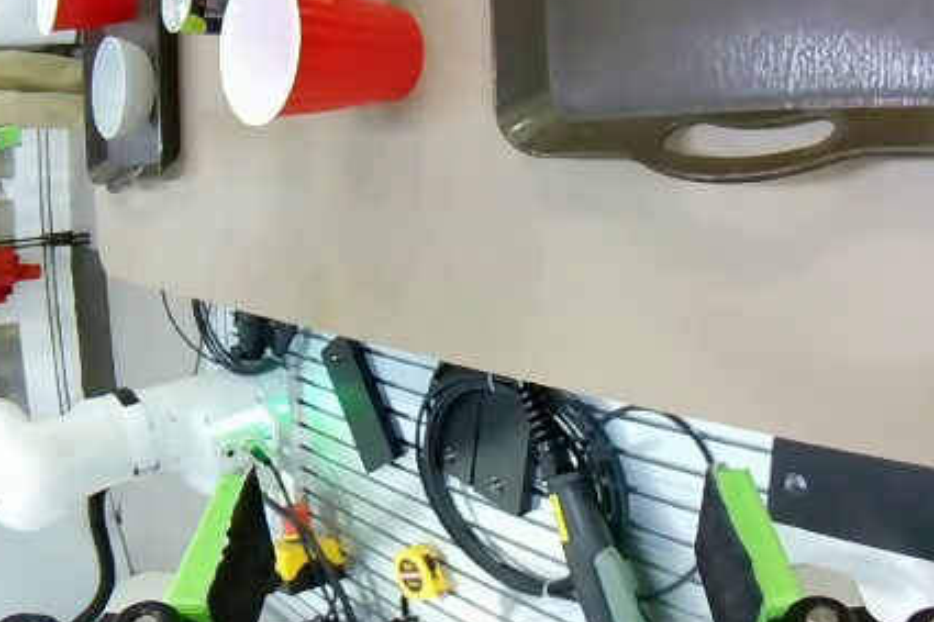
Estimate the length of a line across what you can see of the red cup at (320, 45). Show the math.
Actual size ~ 13.4 cm
Edges: (220, 45), (423, 45)
Size in pixels = 423 - 220 = 203 px
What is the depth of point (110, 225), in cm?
102.1
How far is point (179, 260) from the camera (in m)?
0.844
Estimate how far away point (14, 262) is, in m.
3.396
